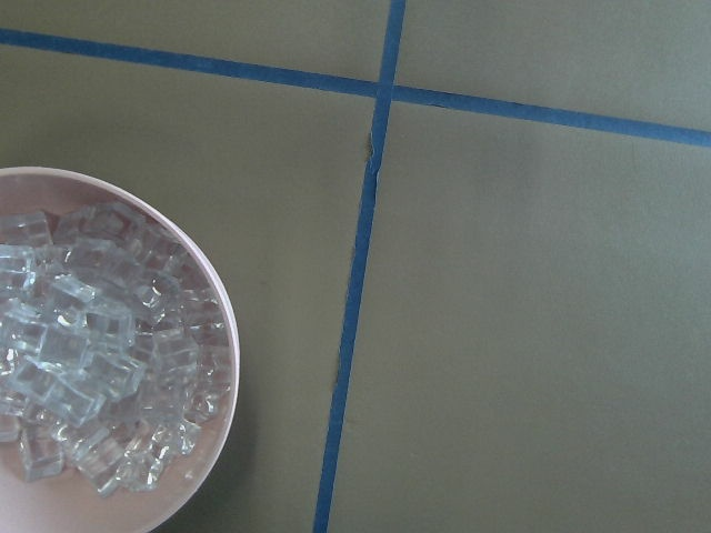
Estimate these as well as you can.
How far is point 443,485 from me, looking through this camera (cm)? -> 36 centimetres
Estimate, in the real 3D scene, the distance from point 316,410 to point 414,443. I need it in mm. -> 73 millimetres
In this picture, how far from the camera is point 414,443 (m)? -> 0.36 metres
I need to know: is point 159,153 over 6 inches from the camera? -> Yes
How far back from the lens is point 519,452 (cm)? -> 36 centimetres
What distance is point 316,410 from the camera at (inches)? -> 14 inches
